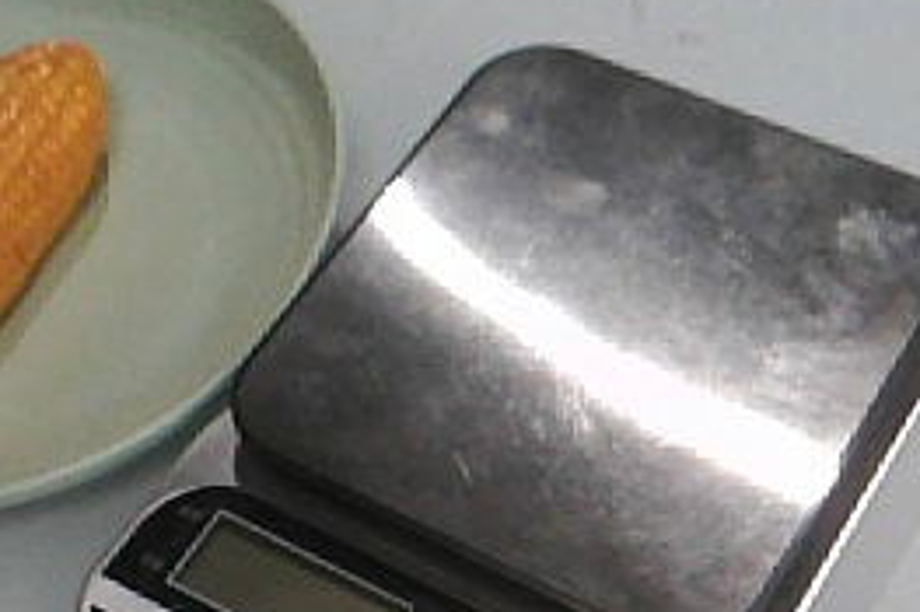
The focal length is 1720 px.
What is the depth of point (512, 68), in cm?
44.7
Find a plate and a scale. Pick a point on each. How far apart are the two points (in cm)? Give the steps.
Plate: pixel (187, 250), depth ≈ 46.1 cm
Scale: pixel (512, 512), depth ≈ 37.7 cm
Offset in the image plane ≈ 11.2 cm
Depth offset = 46.1 − 37.7 = 8.4 cm
Distance = √(offset in the image plane² + depth offset²) = √(11.2² + 8.4²) = 14.0 cm
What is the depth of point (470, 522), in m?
0.376
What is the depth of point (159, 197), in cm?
47.3
